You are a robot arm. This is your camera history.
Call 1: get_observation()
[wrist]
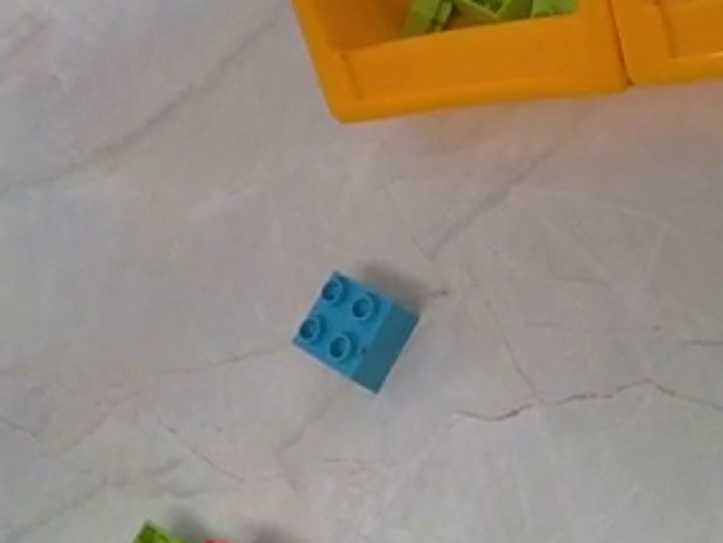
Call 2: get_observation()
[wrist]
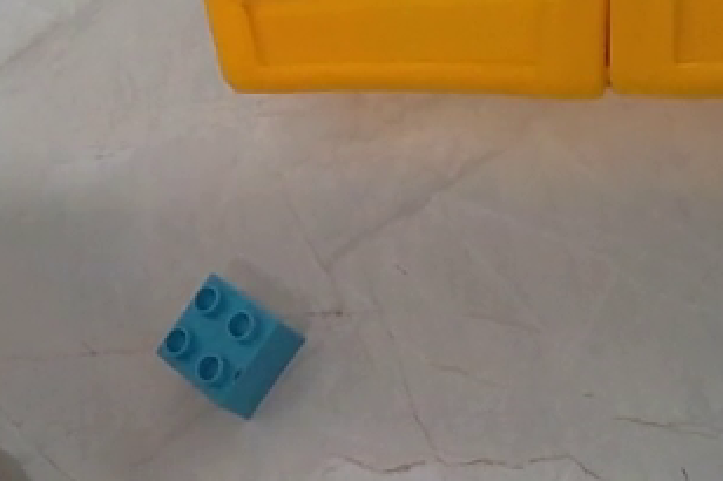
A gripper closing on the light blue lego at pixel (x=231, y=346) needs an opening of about 0.04 meters.
